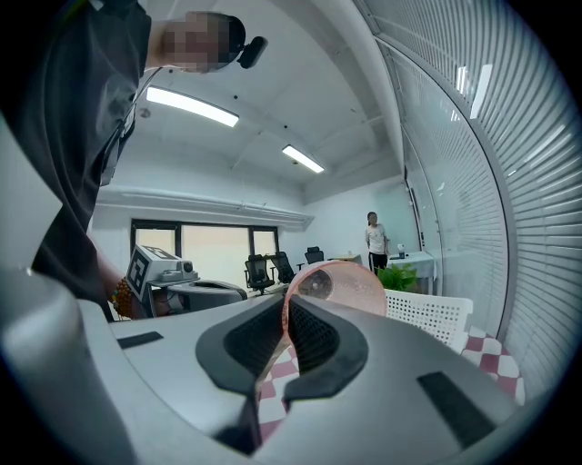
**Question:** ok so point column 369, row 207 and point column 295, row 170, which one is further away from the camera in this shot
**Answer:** point column 295, row 170

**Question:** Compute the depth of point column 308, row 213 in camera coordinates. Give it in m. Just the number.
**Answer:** 4.62

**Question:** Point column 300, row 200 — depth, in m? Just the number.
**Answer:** 4.70

